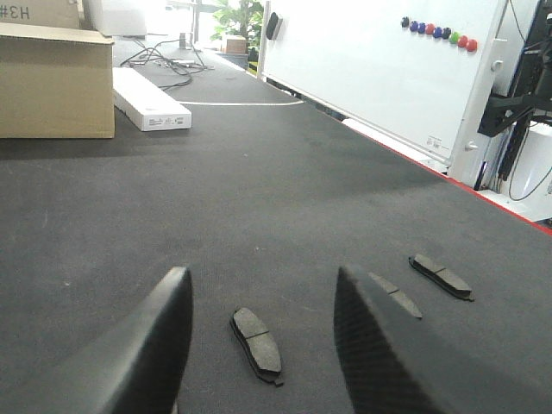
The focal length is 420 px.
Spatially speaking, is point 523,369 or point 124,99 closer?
point 523,369

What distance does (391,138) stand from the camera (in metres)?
1.309

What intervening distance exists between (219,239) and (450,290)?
36.5 centimetres

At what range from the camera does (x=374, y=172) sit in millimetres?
1078

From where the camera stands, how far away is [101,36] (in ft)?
3.135

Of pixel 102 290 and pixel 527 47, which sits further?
pixel 527 47

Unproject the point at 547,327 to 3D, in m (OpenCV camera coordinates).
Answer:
(0.401, 0.195, 0.604)

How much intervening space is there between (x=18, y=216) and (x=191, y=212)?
274 mm

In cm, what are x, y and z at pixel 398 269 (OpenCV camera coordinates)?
(21.5, 12.9, 68.4)

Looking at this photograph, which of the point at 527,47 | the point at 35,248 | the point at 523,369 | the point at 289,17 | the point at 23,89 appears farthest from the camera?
the point at 289,17

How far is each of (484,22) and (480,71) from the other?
111mm

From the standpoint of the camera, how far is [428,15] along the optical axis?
115.6 cm

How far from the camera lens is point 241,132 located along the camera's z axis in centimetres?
123.2

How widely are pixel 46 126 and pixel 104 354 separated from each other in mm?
1023

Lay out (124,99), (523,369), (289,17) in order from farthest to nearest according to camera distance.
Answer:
(289,17), (124,99), (523,369)

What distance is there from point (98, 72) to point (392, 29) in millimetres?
848

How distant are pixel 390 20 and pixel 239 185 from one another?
0.770 meters

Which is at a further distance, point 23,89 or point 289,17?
point 289,17

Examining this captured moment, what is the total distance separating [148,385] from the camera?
3.35 inches

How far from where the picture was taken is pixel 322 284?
0.624 meters

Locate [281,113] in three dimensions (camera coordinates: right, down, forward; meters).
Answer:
(0.059, -0.265, 1.480)

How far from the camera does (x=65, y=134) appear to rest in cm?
100.0

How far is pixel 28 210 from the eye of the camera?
70.6 cm
